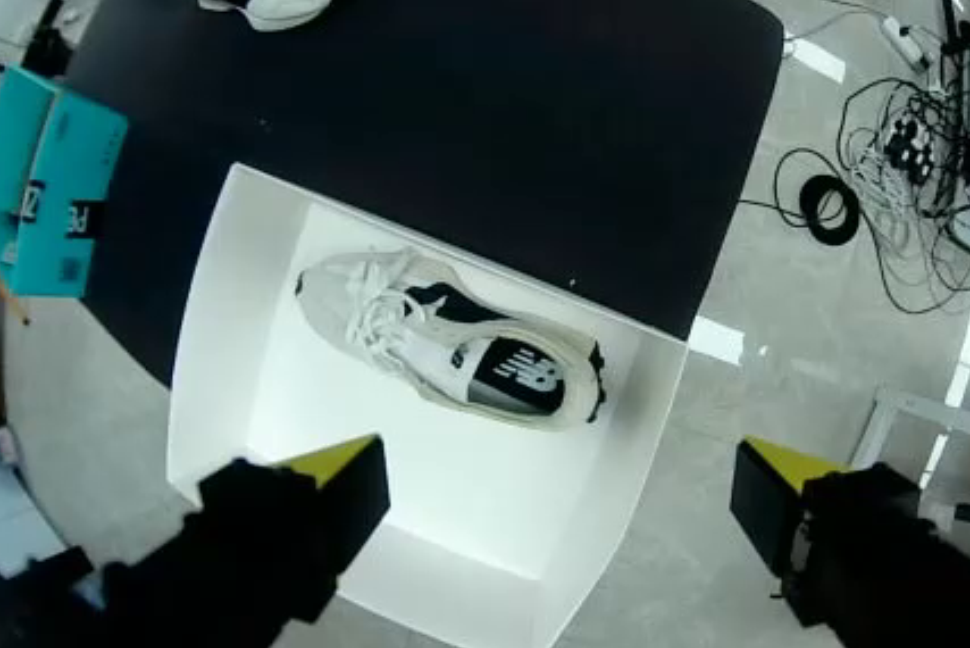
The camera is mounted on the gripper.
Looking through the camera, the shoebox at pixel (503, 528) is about 17.4 in away.
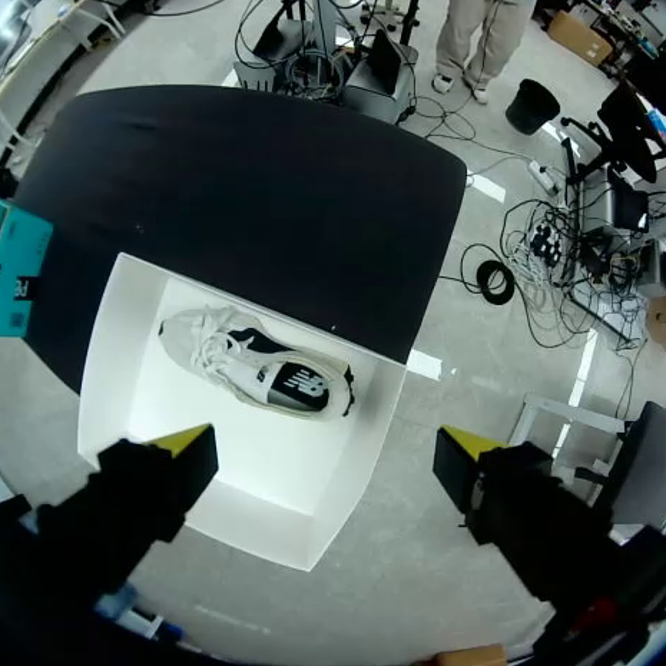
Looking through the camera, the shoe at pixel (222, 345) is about 14.7 in away.
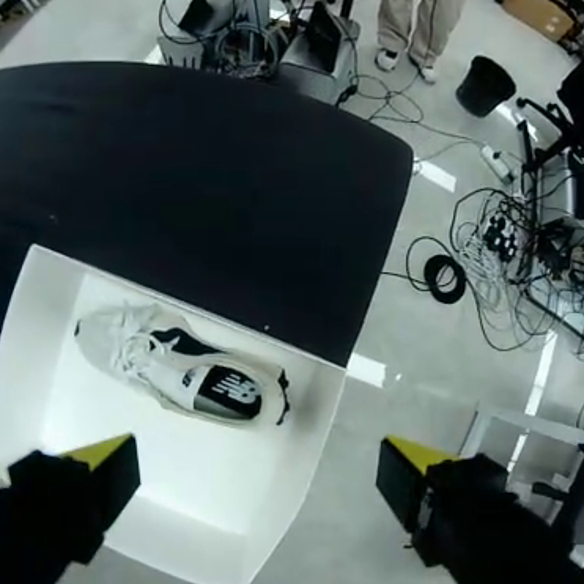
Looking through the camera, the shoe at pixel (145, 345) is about 14.8 in away.
